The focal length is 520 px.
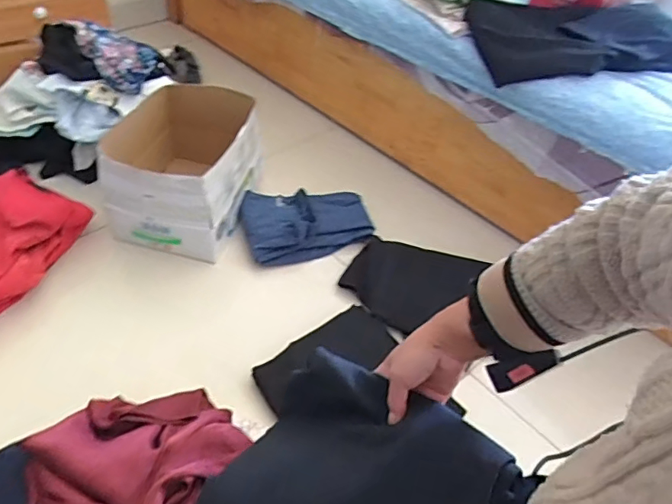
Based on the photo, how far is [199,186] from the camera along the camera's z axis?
1039 millimetres

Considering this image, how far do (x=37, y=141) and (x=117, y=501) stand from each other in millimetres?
994

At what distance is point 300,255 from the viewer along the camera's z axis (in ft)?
4.046

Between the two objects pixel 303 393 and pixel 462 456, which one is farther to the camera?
pixel 303 393

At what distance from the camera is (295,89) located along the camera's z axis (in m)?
1.739

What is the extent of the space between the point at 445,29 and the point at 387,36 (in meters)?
0.163

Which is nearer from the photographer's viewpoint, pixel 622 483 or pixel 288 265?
pixel 622 483

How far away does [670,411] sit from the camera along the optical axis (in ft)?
0.782

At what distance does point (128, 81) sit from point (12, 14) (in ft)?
1.551

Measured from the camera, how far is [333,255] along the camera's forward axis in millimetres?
1246

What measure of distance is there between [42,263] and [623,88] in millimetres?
1199

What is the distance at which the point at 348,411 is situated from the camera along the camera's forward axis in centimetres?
61.4

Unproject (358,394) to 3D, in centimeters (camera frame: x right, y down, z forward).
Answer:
(2.4, 16.4, 61.3)

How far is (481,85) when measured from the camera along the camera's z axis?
111.4 cm

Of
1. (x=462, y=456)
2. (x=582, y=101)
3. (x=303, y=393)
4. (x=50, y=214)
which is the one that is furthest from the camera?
(x=50, y=214)

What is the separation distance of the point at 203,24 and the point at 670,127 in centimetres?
164.1

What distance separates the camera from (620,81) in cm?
100.1

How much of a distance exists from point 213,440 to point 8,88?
110.5cm

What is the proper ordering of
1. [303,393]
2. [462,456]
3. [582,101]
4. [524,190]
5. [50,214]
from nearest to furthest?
[462,456]
[303,393]
[582,101]
[50,214]
[524,190]

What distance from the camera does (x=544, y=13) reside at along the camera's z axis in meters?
1.162

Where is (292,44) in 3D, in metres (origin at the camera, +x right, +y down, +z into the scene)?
(-0.139, -0.661, 1.619)

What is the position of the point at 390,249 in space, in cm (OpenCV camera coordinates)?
(12.7, -0.6, 123.4)

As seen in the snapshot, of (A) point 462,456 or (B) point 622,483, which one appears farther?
(A) point 462,456
